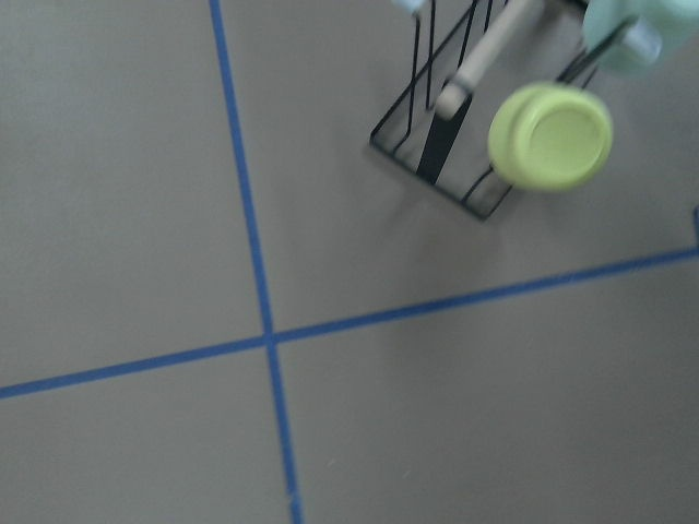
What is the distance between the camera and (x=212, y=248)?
474 millimetres

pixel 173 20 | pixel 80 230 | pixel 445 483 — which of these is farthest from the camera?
pixel 173 20

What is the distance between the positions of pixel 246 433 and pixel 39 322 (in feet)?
0.71

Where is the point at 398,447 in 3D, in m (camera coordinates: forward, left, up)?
(0.449, -0.042, -0.161)

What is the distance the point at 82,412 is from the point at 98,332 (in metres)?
0.07

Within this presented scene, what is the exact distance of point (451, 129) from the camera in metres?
0.35

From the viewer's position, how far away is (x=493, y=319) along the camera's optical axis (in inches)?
18.31

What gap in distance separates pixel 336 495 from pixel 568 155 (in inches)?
13.06

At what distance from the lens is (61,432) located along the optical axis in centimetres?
44.8

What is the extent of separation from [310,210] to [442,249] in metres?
0.13

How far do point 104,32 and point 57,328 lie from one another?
29.4cm

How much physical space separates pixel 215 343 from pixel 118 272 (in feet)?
0.37

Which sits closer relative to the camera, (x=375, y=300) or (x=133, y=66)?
(x=375, y=300)

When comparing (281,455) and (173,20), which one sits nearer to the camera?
(281,455)

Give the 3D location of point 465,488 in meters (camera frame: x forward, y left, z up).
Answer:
(0.444, -0.101, -0.195)

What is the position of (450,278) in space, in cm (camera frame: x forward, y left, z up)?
(46.9, -9.3, -1.3)

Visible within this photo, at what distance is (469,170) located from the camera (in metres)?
0.48

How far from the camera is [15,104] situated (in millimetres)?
492

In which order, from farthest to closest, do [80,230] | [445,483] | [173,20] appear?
1. [173,20]
2. [80,230]
3. [445,483]

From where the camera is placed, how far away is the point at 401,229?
1.551ft

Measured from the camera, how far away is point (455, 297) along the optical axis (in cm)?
46.7

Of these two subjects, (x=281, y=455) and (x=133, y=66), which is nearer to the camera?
(x=281, y=455)

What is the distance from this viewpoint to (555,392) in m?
0.46
